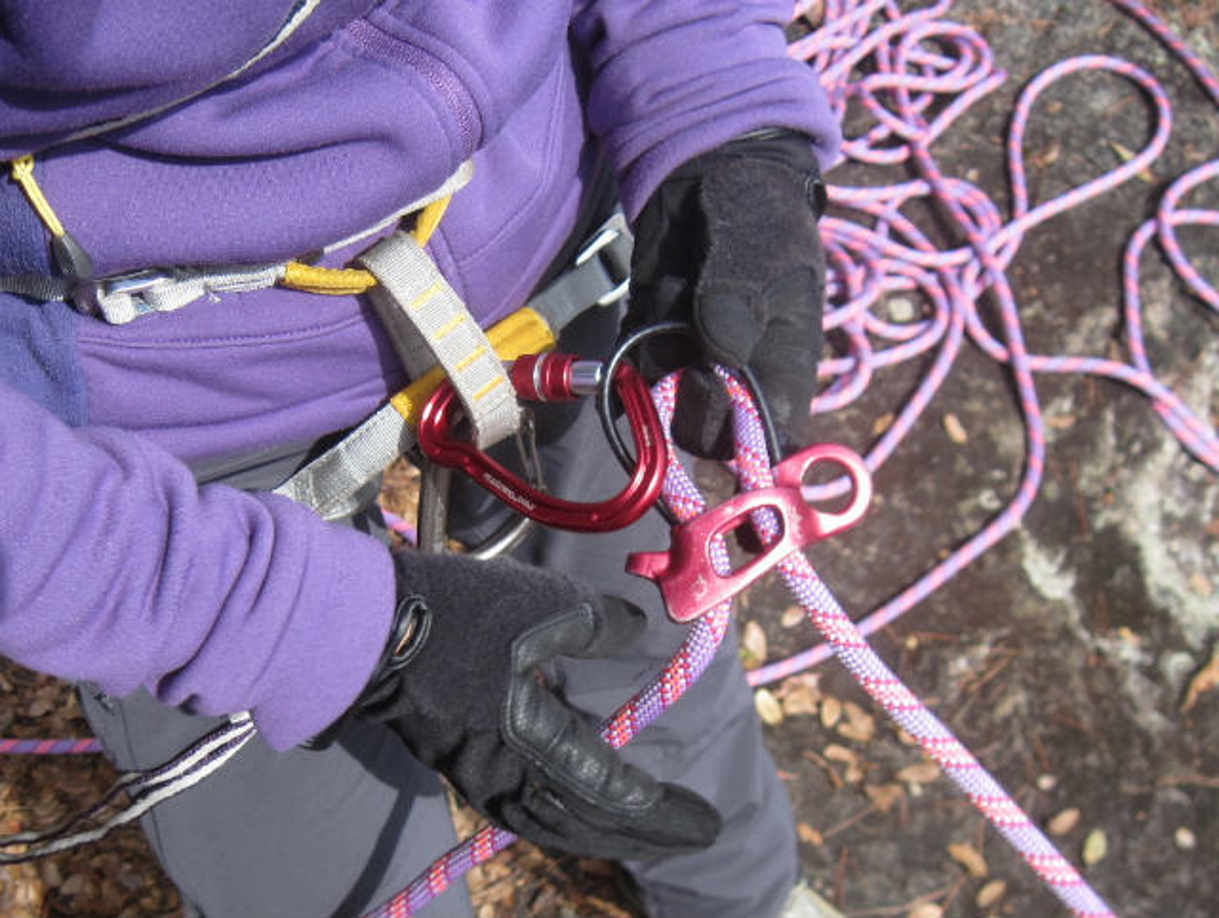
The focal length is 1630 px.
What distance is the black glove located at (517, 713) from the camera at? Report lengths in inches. 29.3
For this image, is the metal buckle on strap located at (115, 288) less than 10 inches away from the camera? no
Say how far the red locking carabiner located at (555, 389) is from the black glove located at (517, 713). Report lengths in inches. 6.0
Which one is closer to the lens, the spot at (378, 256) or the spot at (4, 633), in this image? spot at (4, 633)
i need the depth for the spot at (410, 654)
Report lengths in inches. 28.9
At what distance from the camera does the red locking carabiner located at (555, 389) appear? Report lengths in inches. 30.6
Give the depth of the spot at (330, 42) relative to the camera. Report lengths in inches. 27.0
